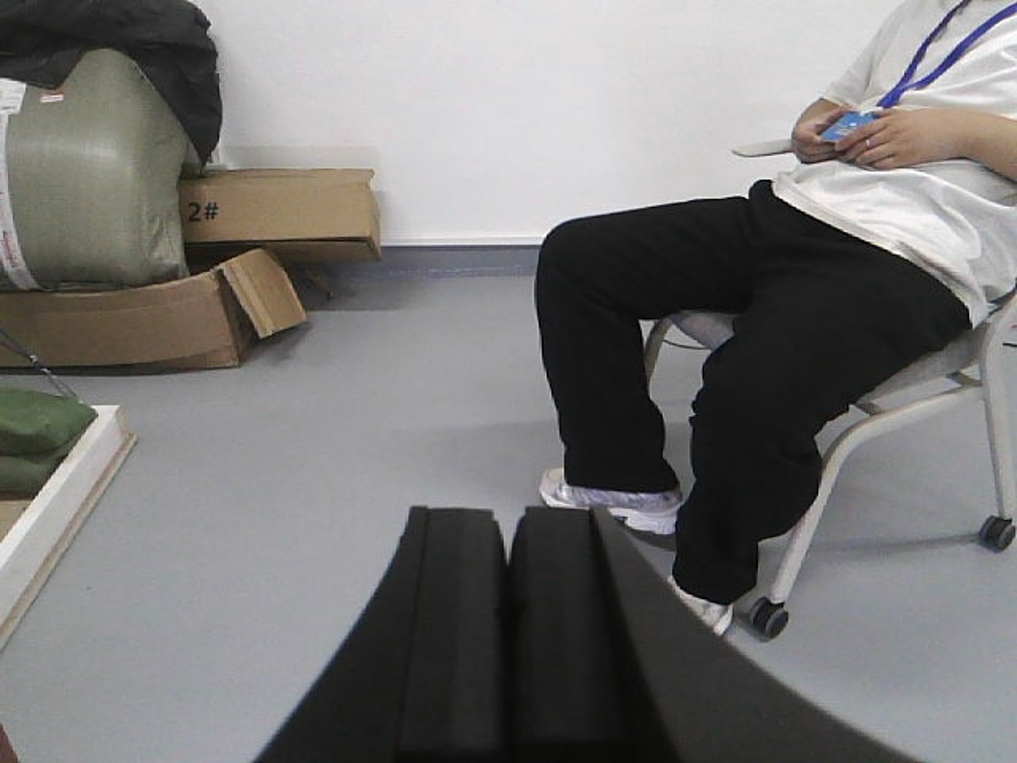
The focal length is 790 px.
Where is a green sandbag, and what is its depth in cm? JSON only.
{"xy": [97, 150], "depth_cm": 176.8}
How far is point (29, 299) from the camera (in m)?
1.81
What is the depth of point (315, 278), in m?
2.34
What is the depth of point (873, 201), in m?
1.08
